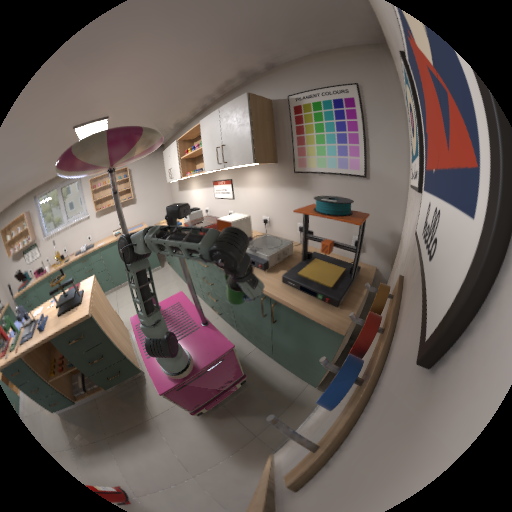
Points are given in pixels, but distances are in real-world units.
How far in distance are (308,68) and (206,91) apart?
1001 mm

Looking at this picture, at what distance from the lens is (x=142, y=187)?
8.904 ft

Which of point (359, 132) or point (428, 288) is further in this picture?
point (359, 132)

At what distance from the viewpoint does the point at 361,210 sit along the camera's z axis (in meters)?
0.911

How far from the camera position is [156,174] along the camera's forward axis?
9.274ft

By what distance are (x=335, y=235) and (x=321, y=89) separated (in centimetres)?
103.0

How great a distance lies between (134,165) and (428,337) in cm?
386.3

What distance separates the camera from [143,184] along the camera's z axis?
270.8cm

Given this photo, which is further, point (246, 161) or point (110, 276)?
point (110, 276)

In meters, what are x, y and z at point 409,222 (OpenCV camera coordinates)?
(0.581, -0.127, 0.462)

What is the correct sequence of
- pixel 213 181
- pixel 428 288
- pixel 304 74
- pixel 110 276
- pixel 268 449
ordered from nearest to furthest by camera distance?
pixel 428 288 → pixel 268 449 → pixel 304 74 → pixel 213 181 → pixel 110 276

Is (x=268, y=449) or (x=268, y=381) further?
(x=268, y=381)

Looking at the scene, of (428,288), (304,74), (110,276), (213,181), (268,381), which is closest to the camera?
(428,288)

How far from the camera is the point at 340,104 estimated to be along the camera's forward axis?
663mm

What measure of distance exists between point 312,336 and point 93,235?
12.339 ft

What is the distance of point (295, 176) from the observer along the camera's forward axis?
115.8 centimetres

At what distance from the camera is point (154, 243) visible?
0.440m

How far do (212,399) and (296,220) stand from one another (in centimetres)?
150.4

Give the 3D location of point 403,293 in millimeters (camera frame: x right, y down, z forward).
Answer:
(312, 79, 265)

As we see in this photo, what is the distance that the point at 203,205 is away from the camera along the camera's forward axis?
2.322 metres

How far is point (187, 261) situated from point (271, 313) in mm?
1260

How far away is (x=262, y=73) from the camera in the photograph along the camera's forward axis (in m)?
0.851

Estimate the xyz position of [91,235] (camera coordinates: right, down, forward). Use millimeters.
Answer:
(-3119, -389, 2199)
